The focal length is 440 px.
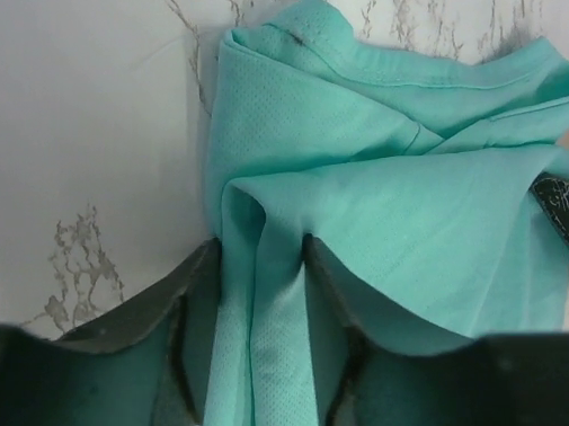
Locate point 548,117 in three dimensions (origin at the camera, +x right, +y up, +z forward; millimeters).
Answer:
(140, 51, 238)

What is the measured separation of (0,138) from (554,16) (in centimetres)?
28.4

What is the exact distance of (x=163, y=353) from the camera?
0.068 metres

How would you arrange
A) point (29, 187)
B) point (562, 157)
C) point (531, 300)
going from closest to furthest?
point (29, 187) < point (562, 157) < point (531, 300)

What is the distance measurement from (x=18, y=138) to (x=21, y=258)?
0.106 feet

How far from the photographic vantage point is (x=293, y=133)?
14.6cm

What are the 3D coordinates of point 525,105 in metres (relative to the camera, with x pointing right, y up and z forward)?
(0.127, 0.057, 0.234)

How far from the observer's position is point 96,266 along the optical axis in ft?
0.421

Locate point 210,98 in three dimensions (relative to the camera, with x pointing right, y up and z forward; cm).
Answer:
(-2.3, 3.6, 13.5)

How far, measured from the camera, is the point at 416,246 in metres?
0.204

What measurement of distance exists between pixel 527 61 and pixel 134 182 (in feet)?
0.678

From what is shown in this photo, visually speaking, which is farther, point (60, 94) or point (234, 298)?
point (234, 298)

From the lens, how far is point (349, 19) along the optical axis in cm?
16.0

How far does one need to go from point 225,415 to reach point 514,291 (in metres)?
0.193

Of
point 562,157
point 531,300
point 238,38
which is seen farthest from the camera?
point 531,300

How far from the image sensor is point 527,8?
233 mm

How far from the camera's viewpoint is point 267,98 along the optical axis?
5.39 inches

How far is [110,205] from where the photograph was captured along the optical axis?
0.412 feet

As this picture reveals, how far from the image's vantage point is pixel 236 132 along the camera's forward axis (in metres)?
0.137

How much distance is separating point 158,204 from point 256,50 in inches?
2.24

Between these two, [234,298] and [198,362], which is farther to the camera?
[234,298]

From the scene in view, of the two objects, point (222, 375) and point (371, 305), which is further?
point (222, 375)

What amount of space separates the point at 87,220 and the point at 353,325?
0.273 ft
